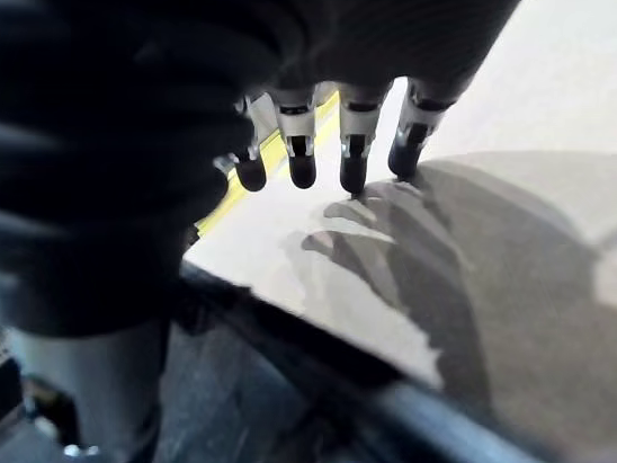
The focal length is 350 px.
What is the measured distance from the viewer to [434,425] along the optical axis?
0.273ft

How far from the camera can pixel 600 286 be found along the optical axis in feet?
0.29

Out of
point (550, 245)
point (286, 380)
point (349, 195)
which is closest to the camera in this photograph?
point (550, 245)

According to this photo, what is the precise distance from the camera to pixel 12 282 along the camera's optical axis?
5.8cm

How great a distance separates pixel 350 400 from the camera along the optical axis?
10.4 centimetres

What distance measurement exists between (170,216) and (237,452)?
3.64 inches

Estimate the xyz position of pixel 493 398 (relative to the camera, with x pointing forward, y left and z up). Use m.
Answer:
(0.078, -0.041, -0.037)

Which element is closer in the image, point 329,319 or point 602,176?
point 602,176

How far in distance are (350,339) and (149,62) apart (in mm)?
96

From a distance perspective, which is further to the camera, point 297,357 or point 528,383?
point 297,357

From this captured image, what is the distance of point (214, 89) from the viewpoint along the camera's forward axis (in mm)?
74

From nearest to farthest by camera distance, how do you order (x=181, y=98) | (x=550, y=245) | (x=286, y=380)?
1. (x=181, y=98)
2. (x=550, y=245)
3. (x=286, y=380)

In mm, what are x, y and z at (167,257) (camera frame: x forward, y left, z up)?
(73, 29, -5)

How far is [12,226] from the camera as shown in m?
0.06

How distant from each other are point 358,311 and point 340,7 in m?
0.09

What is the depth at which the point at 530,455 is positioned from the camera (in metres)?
0.07

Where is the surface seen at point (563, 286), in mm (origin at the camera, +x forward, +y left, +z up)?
(92, -66, -14)

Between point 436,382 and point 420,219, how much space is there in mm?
55

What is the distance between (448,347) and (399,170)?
7.9 centimetres

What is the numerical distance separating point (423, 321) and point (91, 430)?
94 millimetres

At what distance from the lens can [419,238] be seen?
0.386 ft

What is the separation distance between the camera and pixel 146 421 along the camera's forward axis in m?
0.09
